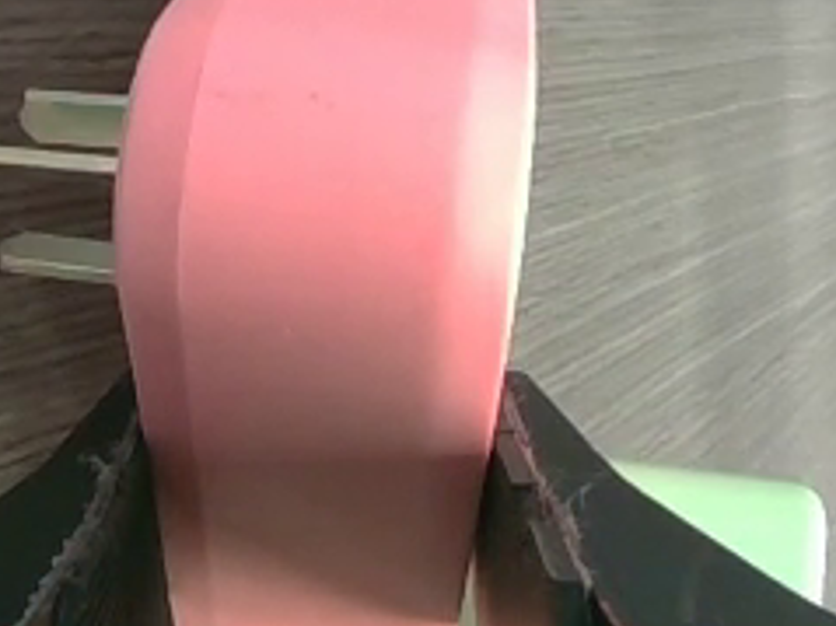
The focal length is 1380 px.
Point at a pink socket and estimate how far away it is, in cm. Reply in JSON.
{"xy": [344, 271], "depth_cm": 10.6}
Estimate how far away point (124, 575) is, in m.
0.115
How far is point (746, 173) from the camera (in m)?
0.413
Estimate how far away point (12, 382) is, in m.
0.167
